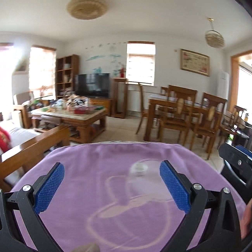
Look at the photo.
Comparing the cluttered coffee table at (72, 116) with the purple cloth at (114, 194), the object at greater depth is the cluttered coffee table.
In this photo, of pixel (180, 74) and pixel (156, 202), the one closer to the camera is pixel (156, 202).
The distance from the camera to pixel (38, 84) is 2.78 m.
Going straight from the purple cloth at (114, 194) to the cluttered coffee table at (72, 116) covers 1.66 m.
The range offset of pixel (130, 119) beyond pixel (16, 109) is 1.35 m.
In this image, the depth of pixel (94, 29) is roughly 2.71 m.
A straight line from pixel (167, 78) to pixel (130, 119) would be 1.64 m long.
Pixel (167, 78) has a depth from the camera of 3.17 m.
